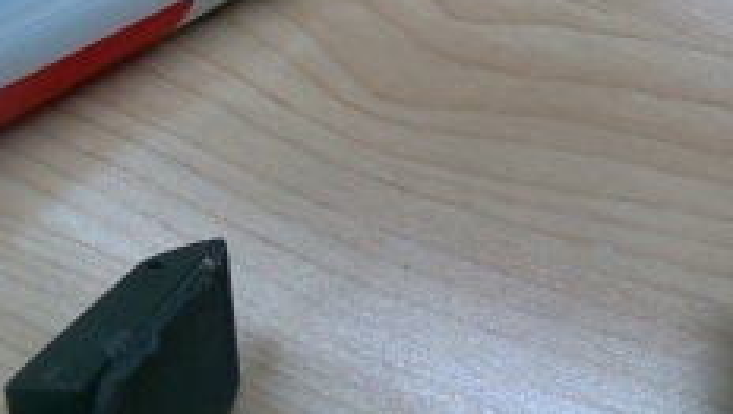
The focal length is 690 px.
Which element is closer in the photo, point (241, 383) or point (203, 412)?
point (203, 412)

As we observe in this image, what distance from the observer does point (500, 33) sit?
137 millimetres

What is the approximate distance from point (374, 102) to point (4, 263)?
0.069 metres

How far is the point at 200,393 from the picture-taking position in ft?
0.261

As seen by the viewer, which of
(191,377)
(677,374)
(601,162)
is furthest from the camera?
(601,162)

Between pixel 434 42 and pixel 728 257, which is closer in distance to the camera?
pixel 728 257

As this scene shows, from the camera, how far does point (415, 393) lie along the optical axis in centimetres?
10.2

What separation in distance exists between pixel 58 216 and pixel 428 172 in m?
0.064

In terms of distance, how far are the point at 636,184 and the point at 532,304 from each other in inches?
1.18

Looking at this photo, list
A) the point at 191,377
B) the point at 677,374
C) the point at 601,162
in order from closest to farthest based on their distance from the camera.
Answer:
1. the point at 191,377
2. the point at 677,374
3. the point at 601,162

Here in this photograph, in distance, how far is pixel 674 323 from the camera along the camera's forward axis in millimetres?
103

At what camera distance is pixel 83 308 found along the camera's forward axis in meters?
0.114

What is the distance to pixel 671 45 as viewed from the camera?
132 millimetres

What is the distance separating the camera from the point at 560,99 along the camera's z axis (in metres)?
0.128

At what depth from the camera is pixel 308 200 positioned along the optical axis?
0.122m

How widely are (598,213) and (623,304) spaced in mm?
17

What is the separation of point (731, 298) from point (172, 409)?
0.085 metres

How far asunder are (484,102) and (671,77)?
0.120ft

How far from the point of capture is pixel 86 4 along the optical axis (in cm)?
12.4

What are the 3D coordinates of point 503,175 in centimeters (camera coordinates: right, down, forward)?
(2.5, -0.6, 12.0)

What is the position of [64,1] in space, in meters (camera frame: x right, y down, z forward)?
(-0.050, -0.034, 0.122)

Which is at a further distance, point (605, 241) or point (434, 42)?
point (434, 42)

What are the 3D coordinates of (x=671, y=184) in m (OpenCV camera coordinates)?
(0.054, -0.004, 0.115)
